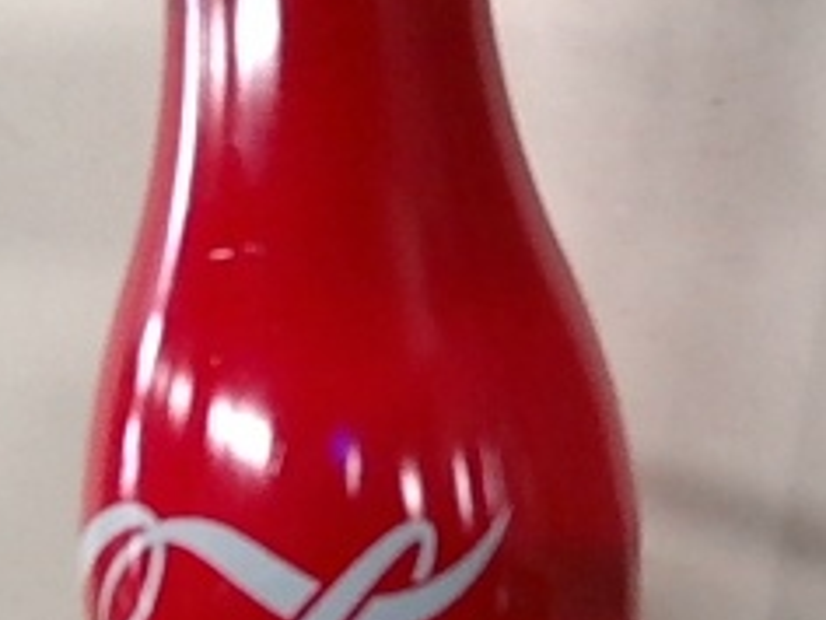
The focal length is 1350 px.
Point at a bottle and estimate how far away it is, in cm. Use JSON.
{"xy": [351, 467], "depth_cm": 10.1}
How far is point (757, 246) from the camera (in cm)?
17.9
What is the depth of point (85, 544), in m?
0.113
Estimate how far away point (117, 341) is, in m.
0.111
